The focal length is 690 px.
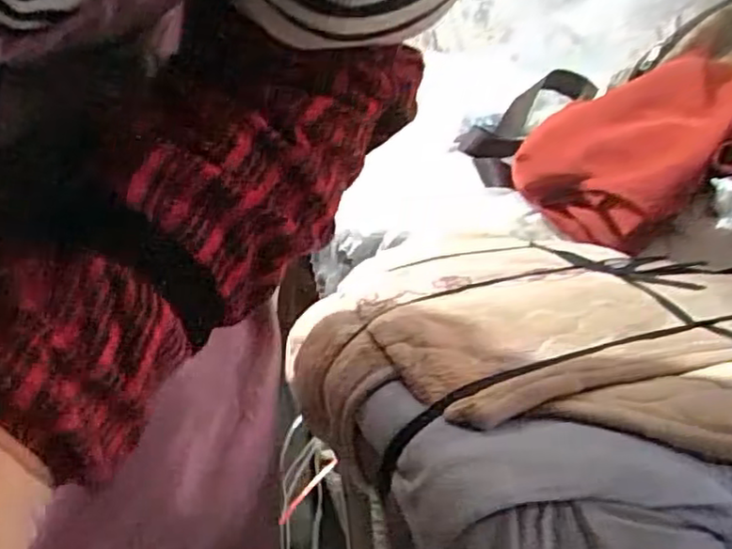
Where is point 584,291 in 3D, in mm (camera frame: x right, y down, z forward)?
(138, 13, 464)

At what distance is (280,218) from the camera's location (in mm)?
276

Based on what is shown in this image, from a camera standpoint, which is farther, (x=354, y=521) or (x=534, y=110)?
(x=534, y=110)

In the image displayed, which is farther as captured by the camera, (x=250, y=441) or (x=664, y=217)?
(x=664, y=217)

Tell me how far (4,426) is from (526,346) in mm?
269

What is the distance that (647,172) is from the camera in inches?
24.55

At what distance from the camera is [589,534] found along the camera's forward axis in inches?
9.71

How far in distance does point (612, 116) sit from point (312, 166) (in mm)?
490

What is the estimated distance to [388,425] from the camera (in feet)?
1.159

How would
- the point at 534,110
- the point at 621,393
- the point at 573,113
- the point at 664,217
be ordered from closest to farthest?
the point at 621,393
the point at 664,217
the point at 573,113
the point at 534,110

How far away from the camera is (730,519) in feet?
0.788

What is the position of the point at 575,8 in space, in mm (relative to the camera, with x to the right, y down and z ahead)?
(293, -378, 1075)

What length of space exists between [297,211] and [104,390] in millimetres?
106

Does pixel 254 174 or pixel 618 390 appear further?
pixel 618 390

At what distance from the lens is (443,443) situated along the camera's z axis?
311 millimetres

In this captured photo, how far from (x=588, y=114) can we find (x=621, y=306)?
34.6 cm

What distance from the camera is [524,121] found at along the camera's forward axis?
886mm

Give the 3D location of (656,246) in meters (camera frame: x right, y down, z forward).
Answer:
(0.255, -0.022, 0.655)

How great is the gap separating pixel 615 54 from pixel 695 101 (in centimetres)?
41.0

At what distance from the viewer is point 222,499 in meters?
0.376

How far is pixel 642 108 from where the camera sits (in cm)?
68.1

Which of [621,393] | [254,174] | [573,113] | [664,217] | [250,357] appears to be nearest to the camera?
[254,174]

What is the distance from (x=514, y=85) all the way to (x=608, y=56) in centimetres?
13.6
